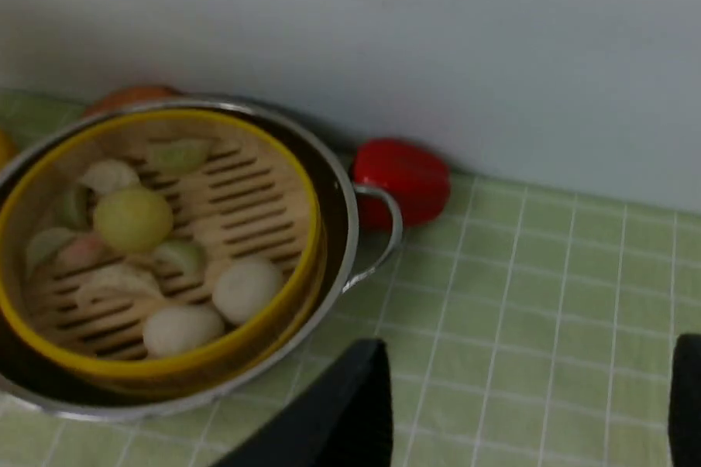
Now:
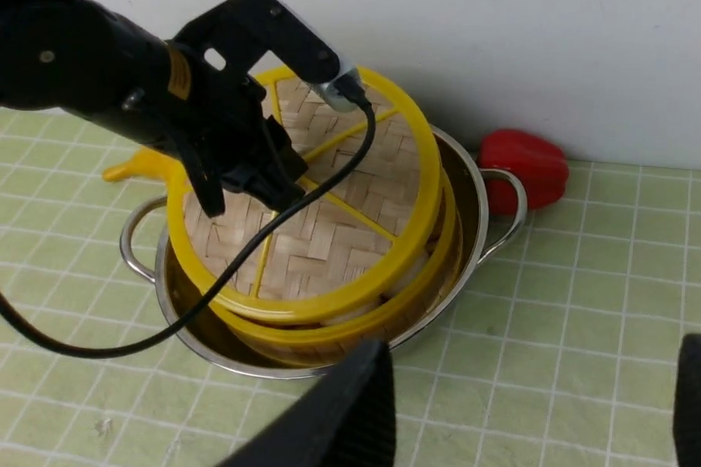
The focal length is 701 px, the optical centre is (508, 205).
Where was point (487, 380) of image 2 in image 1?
hidden
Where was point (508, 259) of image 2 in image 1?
[377, 280]
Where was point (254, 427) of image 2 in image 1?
[68, 462]
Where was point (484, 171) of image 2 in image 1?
[358, 184]
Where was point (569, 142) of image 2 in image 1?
[454, 154]
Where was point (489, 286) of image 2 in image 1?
[354, 308]
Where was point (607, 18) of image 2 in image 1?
[503, 37]
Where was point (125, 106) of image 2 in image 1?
moved
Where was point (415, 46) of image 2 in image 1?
[289, 37]
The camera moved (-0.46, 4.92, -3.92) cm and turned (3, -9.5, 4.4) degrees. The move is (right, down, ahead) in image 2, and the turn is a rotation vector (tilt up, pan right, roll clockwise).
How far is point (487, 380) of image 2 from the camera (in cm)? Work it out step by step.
Match in image 1: hidden, so can't triangulate
Estimated depth ~ 56.9 cm
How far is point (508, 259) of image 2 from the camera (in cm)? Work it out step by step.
Match in image 1: (377, 280)
Lens distortion: small
With the camera's turn undone = (377, 280) rotated by (-3, 9.5, -4.4) degrees = (502, 321)
Parallax in y = 321 - 259 = 62 px
Pixels from centre = 321 - 205 = 116 px
Depth = (focal length * move down - pixels from centre * move ahead) / parallax = (701 * 4.92 - 116 * (-3.92)) / 62 = (3448.92 - (-454.72)) / 62 = 3903.64 / 62 = 63.0 cm
